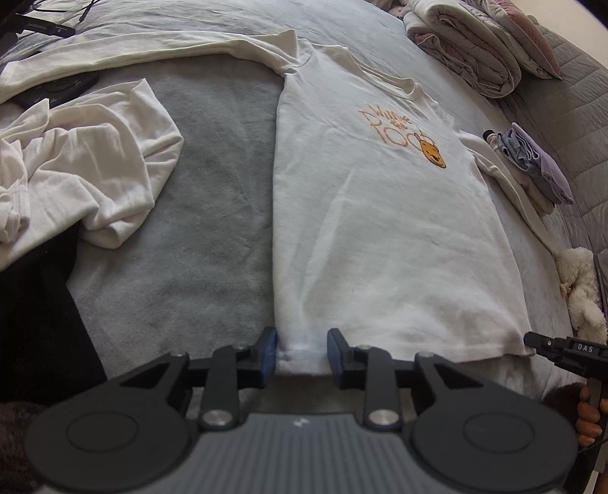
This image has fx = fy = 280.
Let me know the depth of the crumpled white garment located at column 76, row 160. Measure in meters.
Approximately 0.13 m.
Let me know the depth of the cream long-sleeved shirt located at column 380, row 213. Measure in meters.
Approximately 0.23 m.
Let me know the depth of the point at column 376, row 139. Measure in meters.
Approximately 0.29 m.
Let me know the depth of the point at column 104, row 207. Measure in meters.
Approximately 0.13 m.
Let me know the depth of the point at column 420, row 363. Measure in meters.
Approximately 0.09 m.
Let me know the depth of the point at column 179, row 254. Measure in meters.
Approximately 0.16 m.
